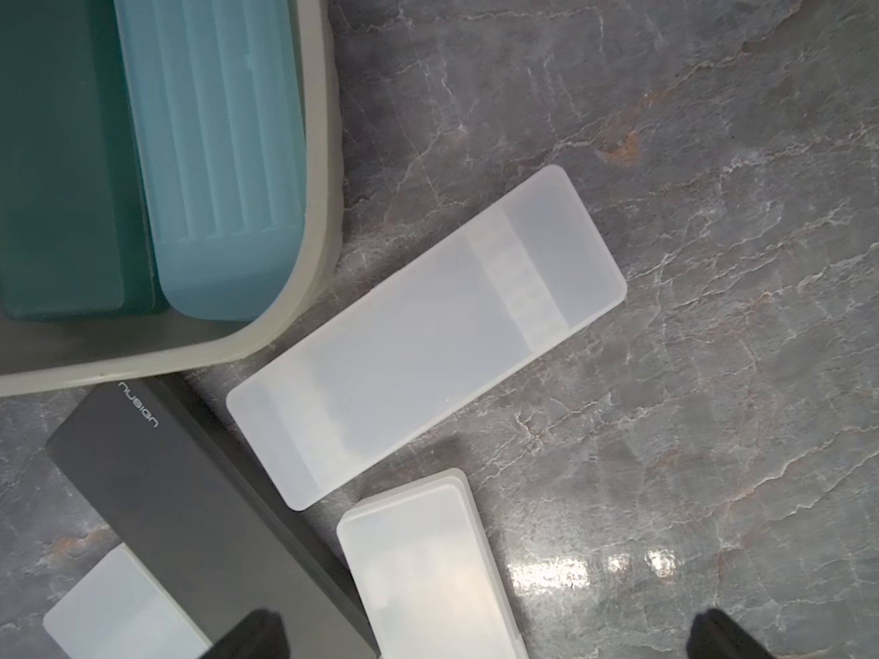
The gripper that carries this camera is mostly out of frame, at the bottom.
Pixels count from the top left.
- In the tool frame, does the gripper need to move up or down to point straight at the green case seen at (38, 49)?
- To aim directly at the green case seen at (38, 49), the end effector must shift, in its own frame, up.
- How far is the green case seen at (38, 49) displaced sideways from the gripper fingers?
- 7.9 inches to the left to line up with the green case seen at (38, 49).
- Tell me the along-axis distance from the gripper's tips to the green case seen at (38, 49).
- About 7.1 inches, forward only.
